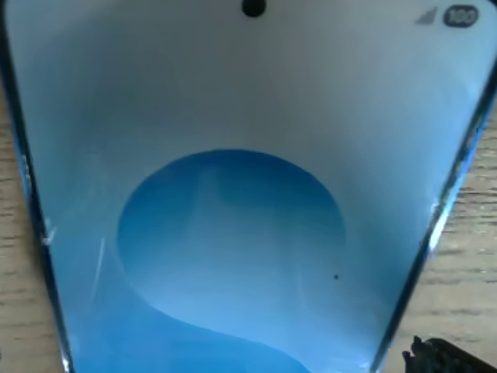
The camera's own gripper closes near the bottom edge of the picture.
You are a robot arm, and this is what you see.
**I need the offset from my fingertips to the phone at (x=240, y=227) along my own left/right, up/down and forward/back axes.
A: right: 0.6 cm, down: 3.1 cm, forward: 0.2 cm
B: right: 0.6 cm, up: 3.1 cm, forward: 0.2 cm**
B

